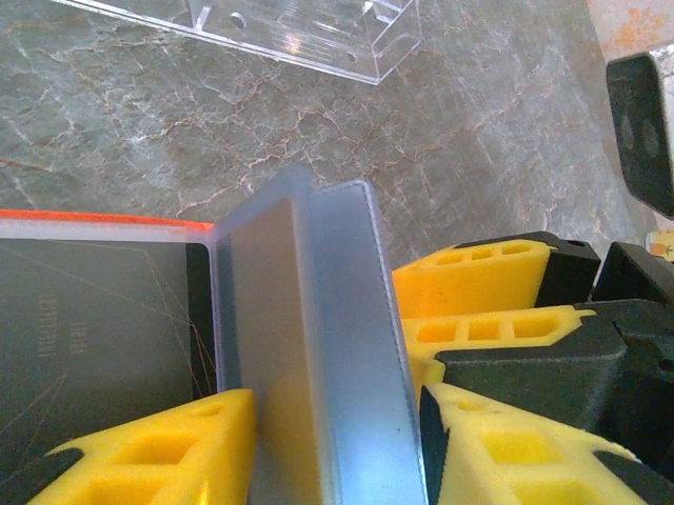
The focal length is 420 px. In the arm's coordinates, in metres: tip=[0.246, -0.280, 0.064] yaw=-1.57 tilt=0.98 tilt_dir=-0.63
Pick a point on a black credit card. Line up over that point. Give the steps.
Black credit card: at (95, 337)
Going straight down, the gripper lands at: (337, 406)
Error right in the image ~ -0.041 m
Error up in the image ~ 0.017 m
Image right, in the arm's axes = (cos(yaw), sin(yaw)) = (cos(-1.57), sin(-1.57)) = (0.001, -1.000)
Image up, in the arm's axes = (-sin(yaw), cos(yaw)) = (1.000, 0.001)
Move = error right * image right + error up * image up = -0.041 * (0.001, -1.000) + 0.017 * (1.000, 0.001) = (0.017, 0.041) m
Goal = tip + move = (0.246, -0.280) + (0.017, 0.041) = (0.263, -0.239) m
Distance to move = sqrt(0.017**2 + 0.041**2) = 0.044 m
Lined up already (within 0.02 m)? 0.044 >= 0.02, so no
